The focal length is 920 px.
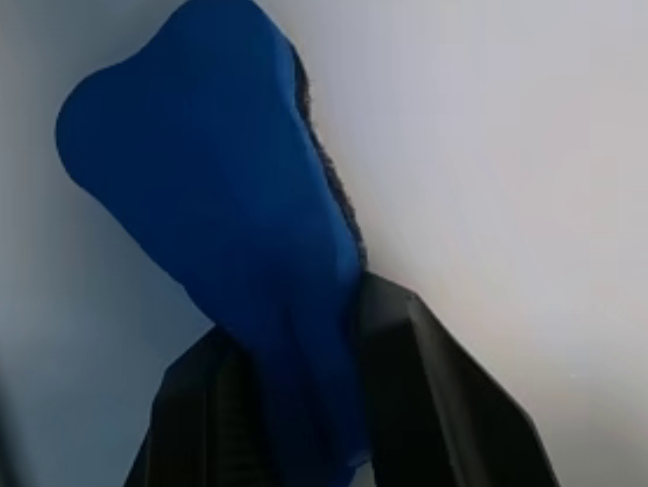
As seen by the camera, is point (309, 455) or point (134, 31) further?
point (134, 31)

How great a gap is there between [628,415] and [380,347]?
61 mm

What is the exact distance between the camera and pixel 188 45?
0.134 m

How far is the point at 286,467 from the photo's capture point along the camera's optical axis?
0.118 m

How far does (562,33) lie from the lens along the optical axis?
147 millimetres

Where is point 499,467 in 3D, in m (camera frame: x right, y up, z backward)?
(0.018, -0.023, -0.093)

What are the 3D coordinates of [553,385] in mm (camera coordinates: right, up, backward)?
(37, -23, -151)

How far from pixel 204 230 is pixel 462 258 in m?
0.047

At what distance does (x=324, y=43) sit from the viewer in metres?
0.159

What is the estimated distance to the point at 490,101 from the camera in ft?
0.496

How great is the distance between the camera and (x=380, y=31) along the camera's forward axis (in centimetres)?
15.6

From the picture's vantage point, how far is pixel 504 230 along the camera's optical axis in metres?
0.152

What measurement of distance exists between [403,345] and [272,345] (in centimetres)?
2.3

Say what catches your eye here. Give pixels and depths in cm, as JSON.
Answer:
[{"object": "blue eraser", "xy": [223, 218], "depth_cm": 13.0}]

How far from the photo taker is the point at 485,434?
0.320 feet
